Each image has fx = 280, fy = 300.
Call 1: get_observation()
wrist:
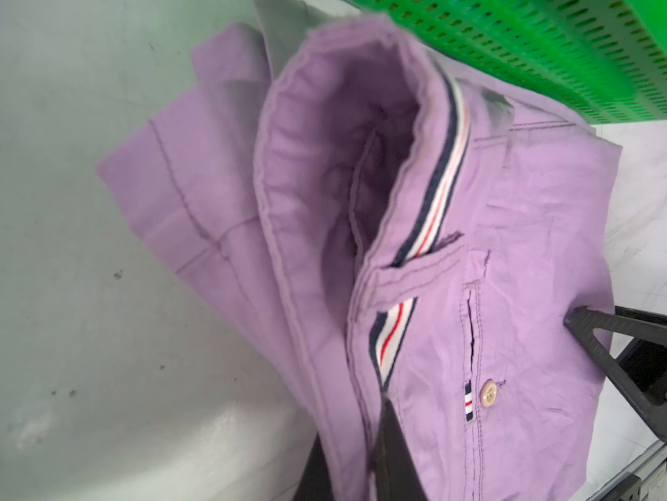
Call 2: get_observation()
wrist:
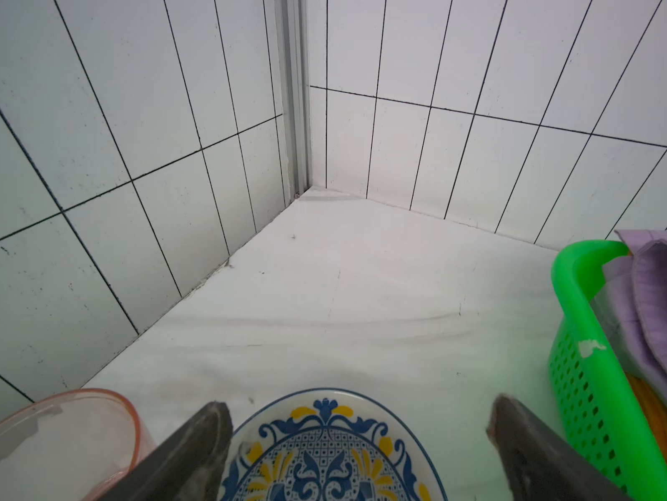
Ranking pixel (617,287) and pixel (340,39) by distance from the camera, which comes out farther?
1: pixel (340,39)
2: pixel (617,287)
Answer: 1
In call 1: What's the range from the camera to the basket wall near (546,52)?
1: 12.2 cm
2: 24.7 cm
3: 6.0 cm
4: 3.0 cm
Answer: 1
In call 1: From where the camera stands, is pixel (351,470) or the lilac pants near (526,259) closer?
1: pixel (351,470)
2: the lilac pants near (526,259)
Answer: 1
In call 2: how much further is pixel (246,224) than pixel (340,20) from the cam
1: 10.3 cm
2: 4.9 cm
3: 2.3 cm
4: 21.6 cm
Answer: 1
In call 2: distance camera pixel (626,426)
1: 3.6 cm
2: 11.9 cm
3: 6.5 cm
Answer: 2
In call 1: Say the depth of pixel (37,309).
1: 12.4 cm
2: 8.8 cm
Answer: 2
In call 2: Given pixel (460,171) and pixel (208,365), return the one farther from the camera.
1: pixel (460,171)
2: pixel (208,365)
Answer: 1
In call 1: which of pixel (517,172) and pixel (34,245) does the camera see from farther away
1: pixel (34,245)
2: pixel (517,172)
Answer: 2
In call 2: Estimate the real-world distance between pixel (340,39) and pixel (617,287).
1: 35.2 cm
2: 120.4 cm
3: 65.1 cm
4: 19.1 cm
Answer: 1
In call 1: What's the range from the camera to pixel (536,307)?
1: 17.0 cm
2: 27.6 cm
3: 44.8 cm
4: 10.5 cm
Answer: 1
